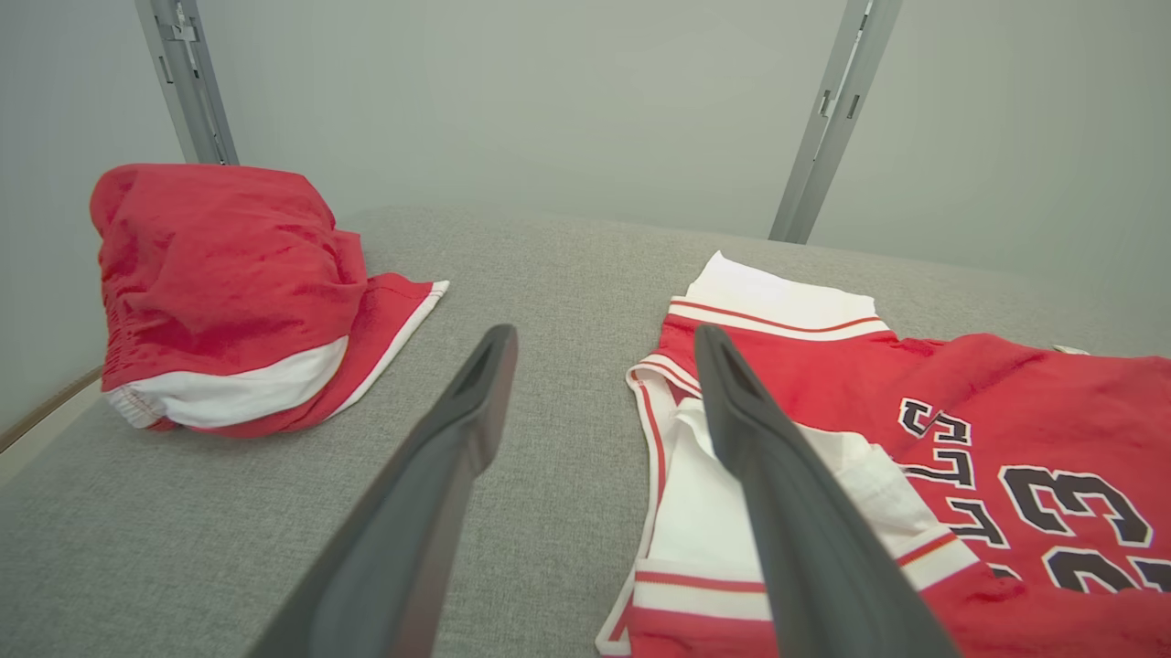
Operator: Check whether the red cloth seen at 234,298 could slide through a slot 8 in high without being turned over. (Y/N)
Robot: Y.
